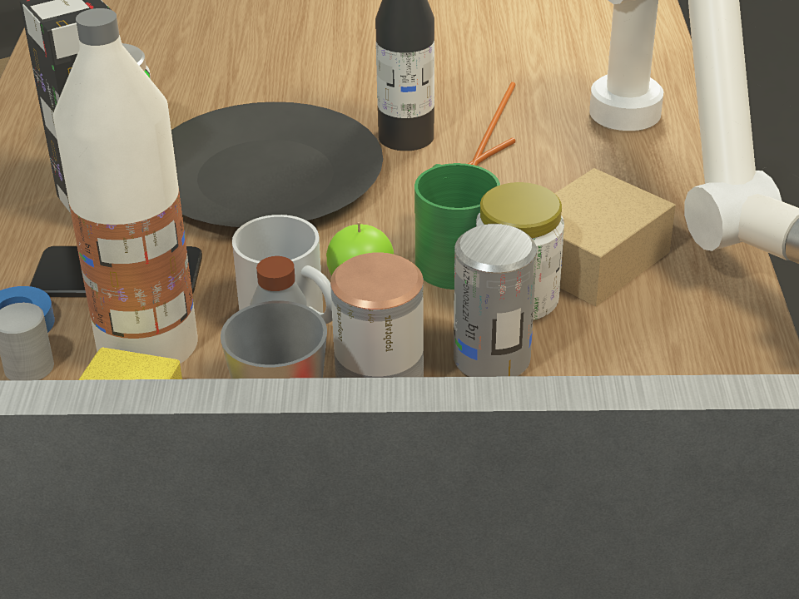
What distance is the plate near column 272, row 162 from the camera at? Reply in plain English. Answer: Looks like 1.45 meters.
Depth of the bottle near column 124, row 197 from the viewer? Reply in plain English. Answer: I'd estimate 1.08 meters.
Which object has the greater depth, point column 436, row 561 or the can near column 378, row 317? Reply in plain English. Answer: I'd go with the can near column 378, row 317.
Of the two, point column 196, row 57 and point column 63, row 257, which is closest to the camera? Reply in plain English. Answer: Point column 63, row 257 is nearer.
